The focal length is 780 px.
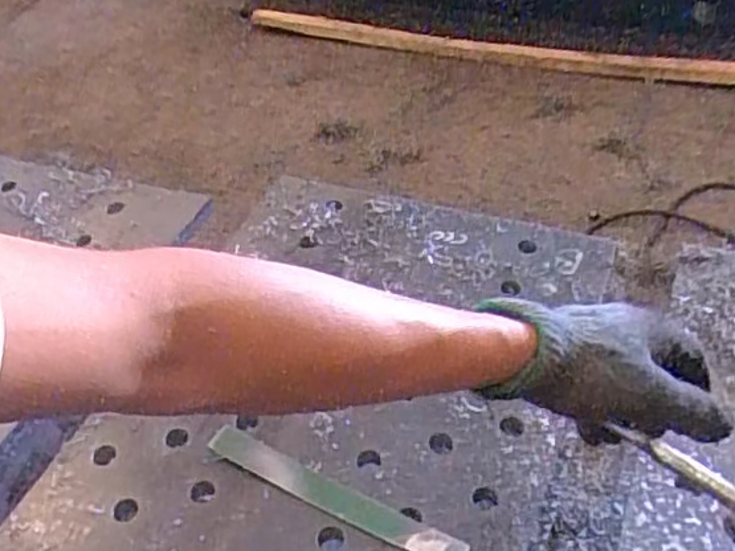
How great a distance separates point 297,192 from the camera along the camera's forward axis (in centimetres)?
110.4

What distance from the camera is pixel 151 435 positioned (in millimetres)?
828

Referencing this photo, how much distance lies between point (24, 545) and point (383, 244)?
1.788 feet

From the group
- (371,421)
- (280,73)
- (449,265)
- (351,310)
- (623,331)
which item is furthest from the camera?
(280,73)

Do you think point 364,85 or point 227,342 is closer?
point 227,342

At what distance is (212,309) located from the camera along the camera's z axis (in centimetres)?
34.6

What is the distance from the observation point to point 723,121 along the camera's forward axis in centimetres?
248.1

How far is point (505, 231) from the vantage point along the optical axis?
102.8 cm

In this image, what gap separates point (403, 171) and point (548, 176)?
46.7 cm

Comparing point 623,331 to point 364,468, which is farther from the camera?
point 364,468

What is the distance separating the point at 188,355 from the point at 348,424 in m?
0.48

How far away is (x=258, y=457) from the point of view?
78.8cm

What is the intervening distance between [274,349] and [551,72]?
7.930ft

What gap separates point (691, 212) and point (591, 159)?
444 mm

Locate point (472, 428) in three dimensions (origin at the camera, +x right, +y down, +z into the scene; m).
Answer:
(0.107, 0.157, 0.805)

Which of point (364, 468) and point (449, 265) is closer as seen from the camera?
point (364, 468)

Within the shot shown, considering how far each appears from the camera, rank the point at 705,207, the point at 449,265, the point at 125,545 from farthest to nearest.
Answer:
the point at 705,207 → the point at 449,265 → the point at 125,545

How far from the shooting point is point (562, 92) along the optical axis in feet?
8.40

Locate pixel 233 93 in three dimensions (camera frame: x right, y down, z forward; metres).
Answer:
(-0.489, -0.666, 2.862)

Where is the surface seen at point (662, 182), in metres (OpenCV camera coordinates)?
(0.912, -0.288, 2.457)

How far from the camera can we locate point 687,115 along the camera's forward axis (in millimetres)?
2521

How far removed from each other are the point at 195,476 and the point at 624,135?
213.1 cm

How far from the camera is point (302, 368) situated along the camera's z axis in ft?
1.22
